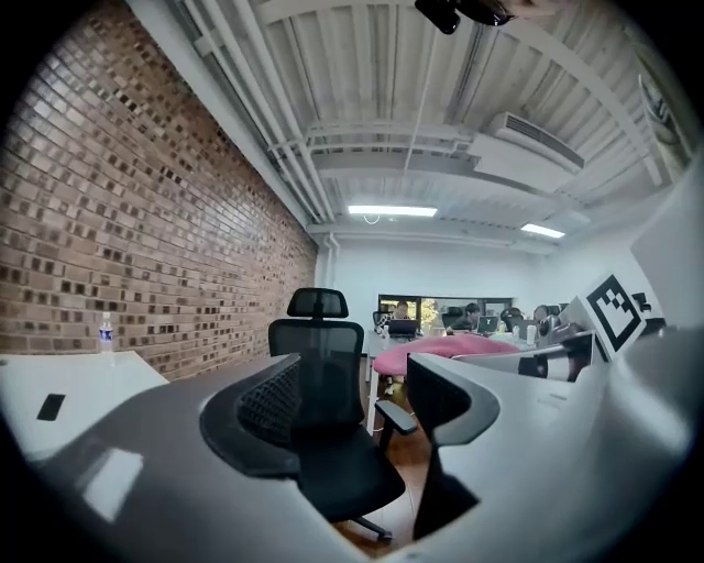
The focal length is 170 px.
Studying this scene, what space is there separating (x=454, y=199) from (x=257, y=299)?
317.1 centimetres

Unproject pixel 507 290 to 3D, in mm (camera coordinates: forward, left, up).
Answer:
(3114, -3647, -297)

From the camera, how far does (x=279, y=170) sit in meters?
1.721

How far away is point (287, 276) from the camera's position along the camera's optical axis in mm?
2335

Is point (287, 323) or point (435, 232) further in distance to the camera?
point (435, 232)

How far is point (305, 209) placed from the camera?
2663mm

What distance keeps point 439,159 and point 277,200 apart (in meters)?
2.041

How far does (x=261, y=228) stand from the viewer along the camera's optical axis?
1.614 metres

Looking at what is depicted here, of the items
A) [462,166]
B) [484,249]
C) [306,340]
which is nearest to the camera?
[306,340]

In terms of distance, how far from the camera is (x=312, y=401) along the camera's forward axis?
68.0cm

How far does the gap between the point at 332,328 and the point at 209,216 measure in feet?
3.867

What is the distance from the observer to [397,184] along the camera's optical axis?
2.252 metres

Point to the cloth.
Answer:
(440, 348)

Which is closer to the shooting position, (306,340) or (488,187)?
(306,340)

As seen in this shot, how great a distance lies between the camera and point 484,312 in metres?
3.236

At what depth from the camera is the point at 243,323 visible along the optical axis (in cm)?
140.8

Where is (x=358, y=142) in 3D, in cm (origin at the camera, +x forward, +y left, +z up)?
(142.8, -4.2, 140.0)

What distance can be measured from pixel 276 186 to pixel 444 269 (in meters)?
3.405

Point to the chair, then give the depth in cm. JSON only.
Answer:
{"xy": [325, 414], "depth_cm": 66.8}
